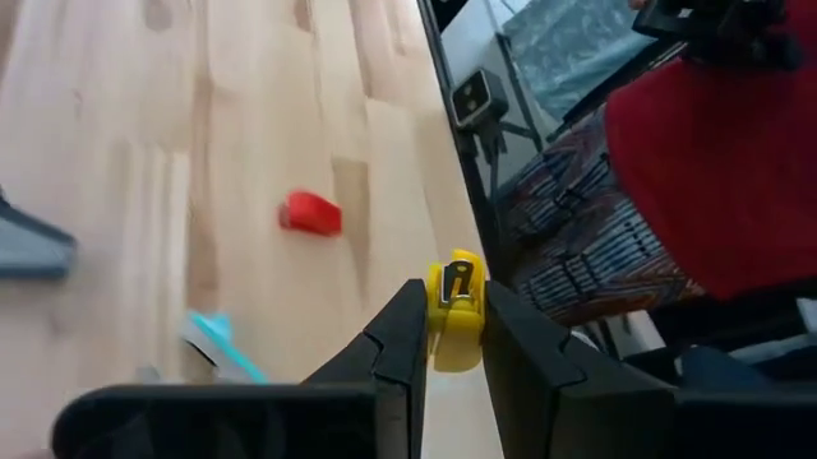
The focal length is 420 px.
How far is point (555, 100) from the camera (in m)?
2.455
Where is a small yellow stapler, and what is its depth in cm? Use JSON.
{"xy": [456, 306], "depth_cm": 9.3}
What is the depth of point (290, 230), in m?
0.267
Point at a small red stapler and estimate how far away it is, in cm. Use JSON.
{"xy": [312, 213], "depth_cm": 25.7}
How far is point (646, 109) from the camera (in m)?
0.497
